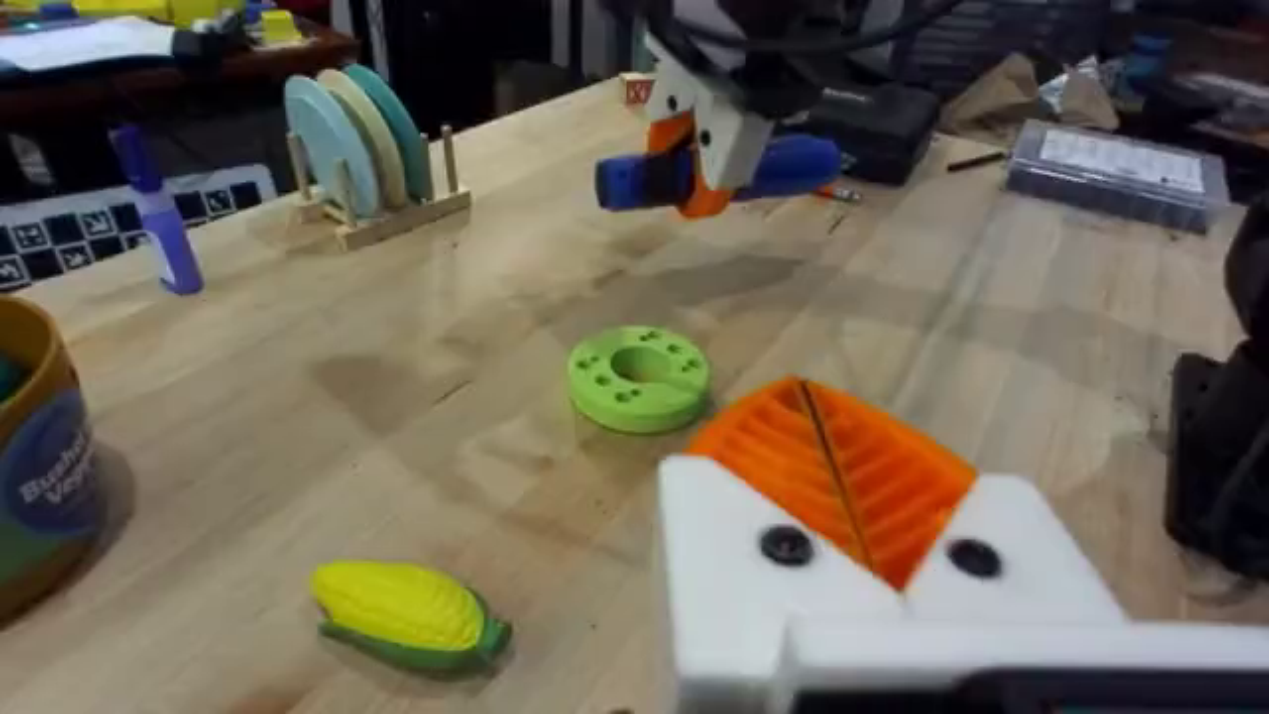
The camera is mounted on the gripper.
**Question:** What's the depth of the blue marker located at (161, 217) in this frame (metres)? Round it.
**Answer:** I'd say 0.50 metres.

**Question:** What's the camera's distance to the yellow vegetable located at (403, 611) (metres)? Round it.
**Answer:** I'd say 0.29 metres.

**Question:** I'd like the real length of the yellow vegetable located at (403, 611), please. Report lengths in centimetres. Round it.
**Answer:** Best guess, 9 centimetres.

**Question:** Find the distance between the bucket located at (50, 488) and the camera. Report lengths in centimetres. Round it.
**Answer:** The camera is 30 centimetres from the bucket located at (50, 488).

